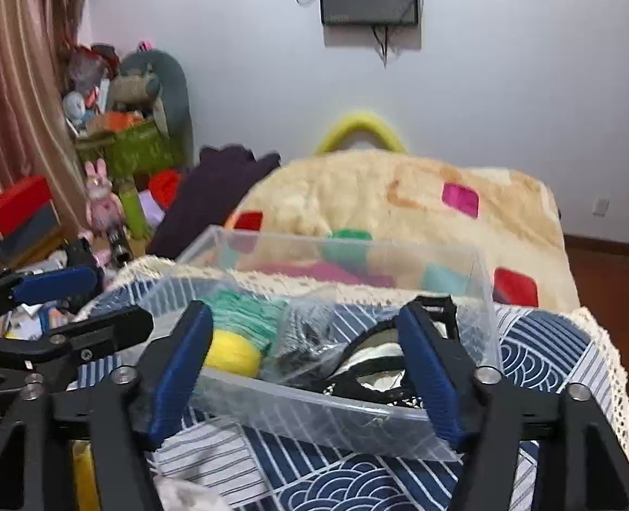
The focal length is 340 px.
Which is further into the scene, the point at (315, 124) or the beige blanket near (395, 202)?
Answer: the point at (315, 124)
